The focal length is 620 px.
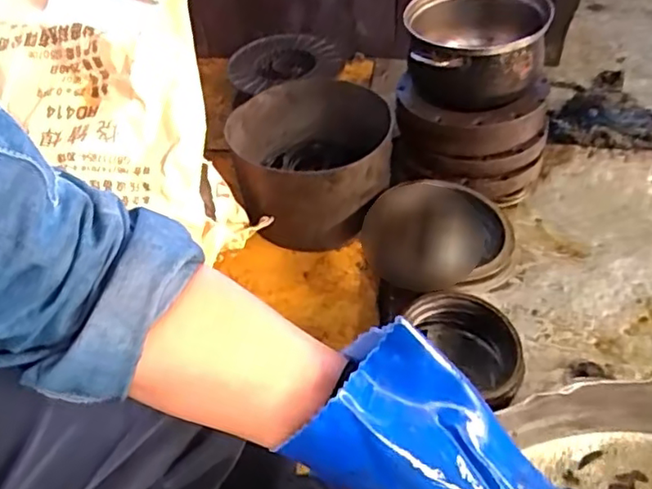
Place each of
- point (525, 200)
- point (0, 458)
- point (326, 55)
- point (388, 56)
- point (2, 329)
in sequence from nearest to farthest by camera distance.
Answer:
point (2, 329) < point (0, 458) < point (525, 200) < point (326, 55) < point (388, 56)

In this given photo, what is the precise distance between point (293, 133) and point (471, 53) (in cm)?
33.5

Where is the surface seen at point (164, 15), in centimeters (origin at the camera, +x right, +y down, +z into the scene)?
(-24.8, -35.0, 91.9)

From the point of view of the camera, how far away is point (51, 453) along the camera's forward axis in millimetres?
381

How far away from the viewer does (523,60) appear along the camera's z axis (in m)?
0.90

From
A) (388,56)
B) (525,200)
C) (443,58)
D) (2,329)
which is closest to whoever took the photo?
(2,329)

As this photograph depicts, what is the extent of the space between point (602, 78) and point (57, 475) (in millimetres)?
1237

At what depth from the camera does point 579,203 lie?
3.360 feet

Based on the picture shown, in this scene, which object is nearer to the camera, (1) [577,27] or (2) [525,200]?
(2) [525,200]

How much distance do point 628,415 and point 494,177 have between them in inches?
22.04

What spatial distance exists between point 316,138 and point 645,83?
735 mm

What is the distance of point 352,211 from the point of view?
0.94 m

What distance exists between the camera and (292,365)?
12.88 inches

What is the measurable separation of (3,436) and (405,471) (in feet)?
0.82

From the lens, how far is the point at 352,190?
0.90 meters

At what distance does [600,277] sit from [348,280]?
36.7cm

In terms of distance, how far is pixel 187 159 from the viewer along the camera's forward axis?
81.8cm

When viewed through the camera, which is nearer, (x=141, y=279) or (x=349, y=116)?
(x=141, y=279)

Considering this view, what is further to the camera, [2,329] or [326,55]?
[326,55]

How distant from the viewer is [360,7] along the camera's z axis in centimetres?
126.2

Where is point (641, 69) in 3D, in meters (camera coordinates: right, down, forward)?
(0.682, -0.380, 1.362)

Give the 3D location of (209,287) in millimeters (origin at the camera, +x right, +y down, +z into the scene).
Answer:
(-65, 24, 342)

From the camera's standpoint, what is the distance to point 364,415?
30.6cm
